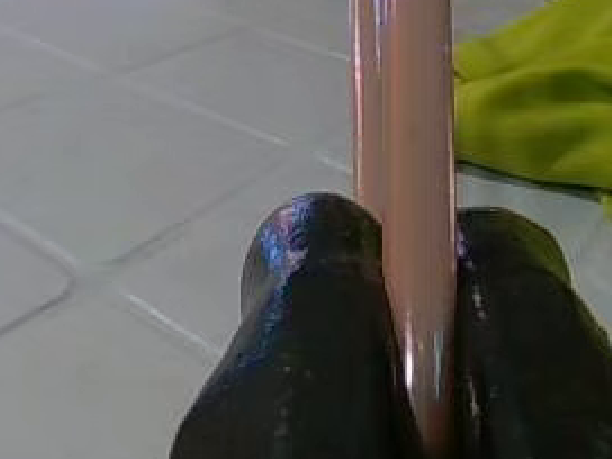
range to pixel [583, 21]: 381 millimeters
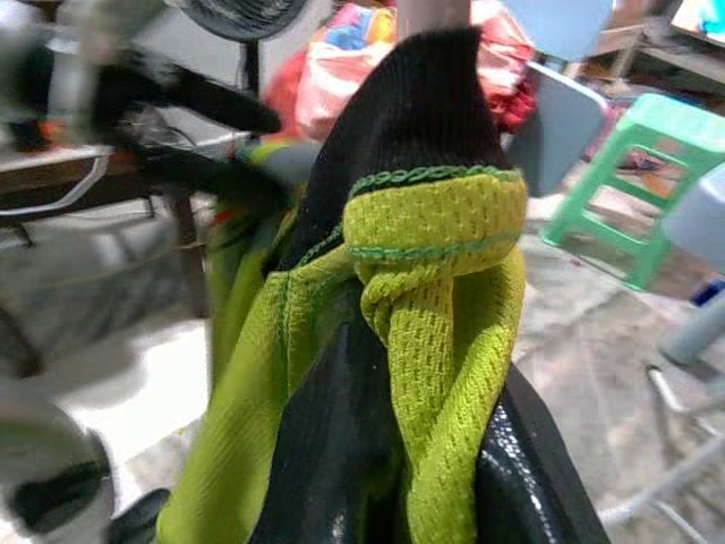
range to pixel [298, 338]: 103 millimeters
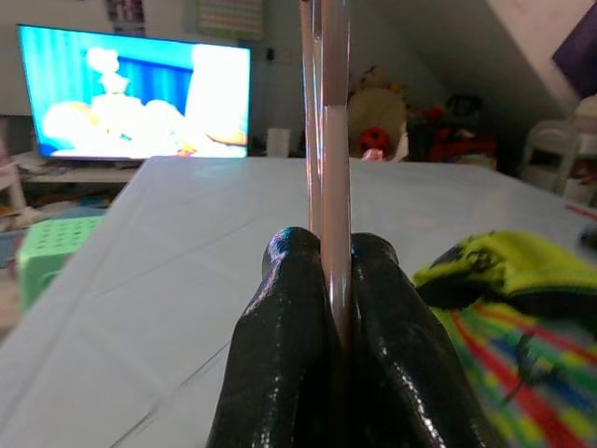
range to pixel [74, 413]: 185 millimeters
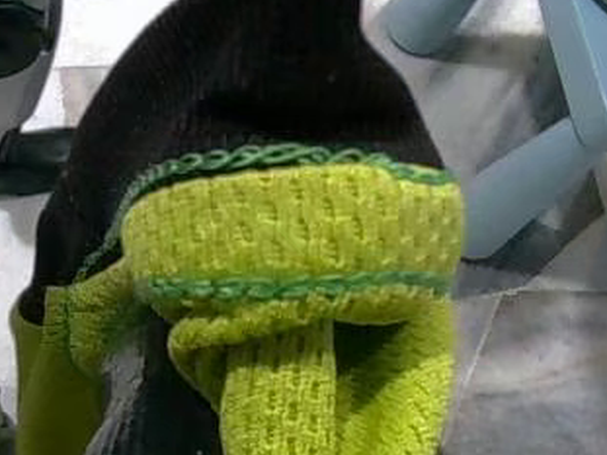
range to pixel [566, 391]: 919 millimeters
